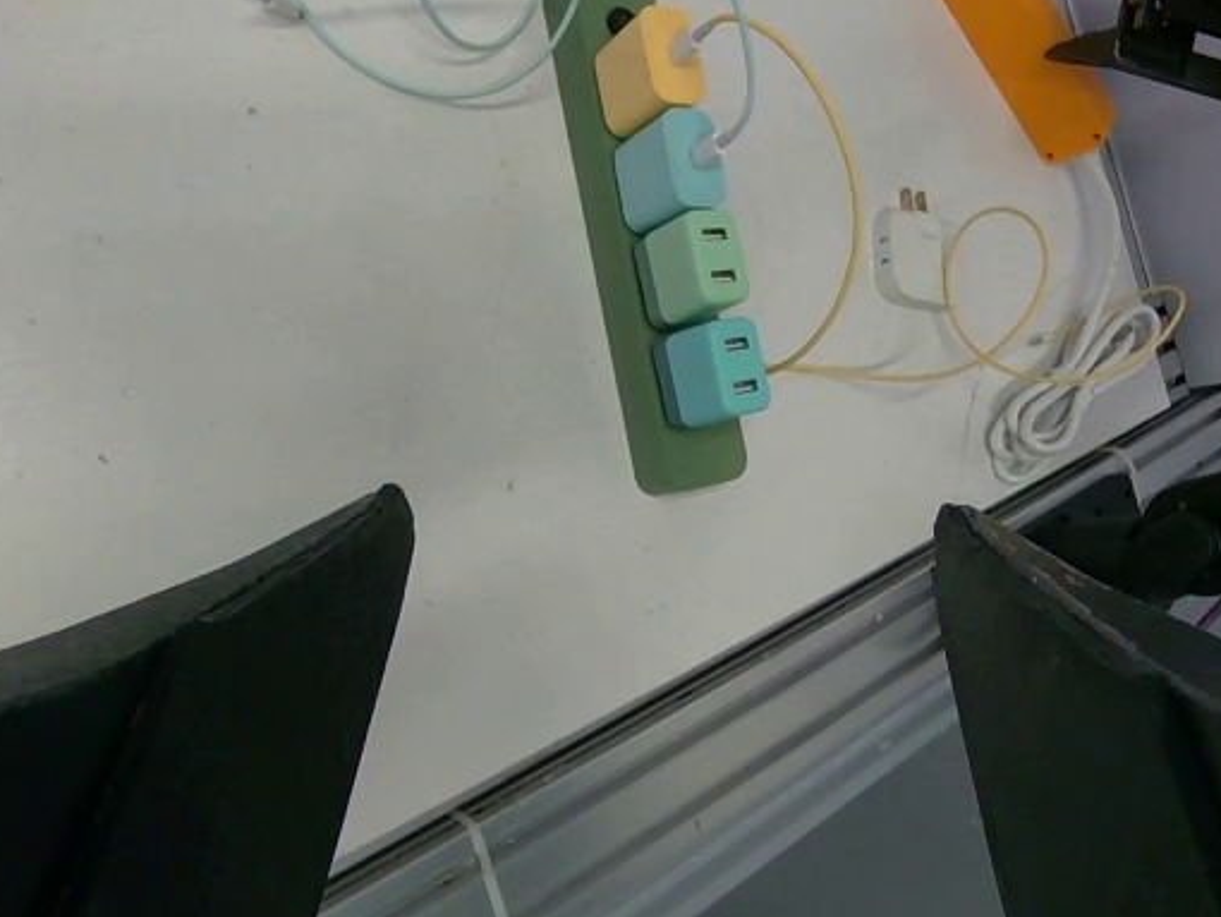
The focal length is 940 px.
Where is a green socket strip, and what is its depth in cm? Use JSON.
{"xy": [676, 460], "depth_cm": 41.9}
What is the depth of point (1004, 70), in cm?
63.9
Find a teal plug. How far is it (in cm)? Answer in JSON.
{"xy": [714, 379], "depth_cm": 38.2}
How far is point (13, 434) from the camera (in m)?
0.304
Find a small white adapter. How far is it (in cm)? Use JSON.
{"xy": [910, 235], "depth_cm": 55.3}
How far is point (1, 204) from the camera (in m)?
0.310
